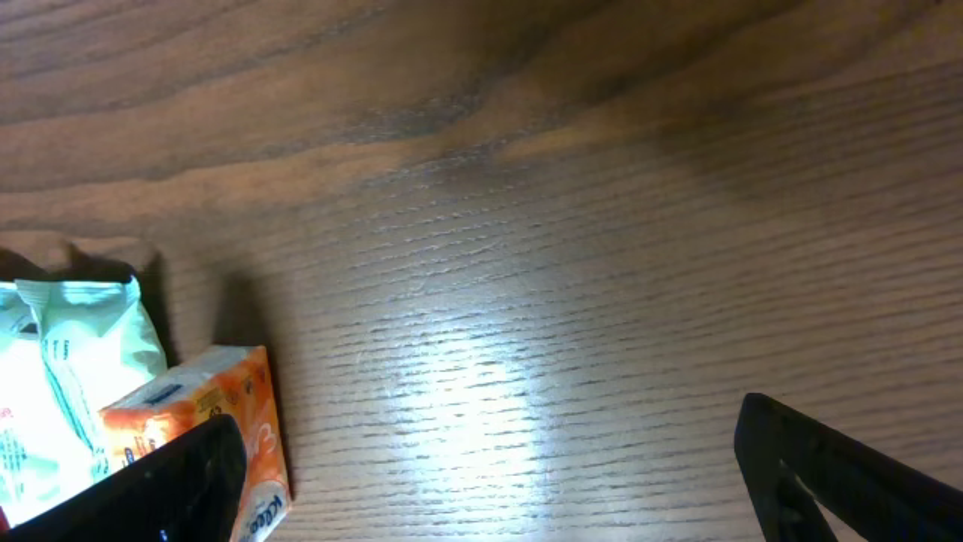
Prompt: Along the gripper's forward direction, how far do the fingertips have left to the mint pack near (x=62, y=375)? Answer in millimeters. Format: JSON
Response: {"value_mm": 69}

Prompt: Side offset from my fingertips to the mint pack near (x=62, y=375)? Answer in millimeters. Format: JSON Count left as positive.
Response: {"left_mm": 150}

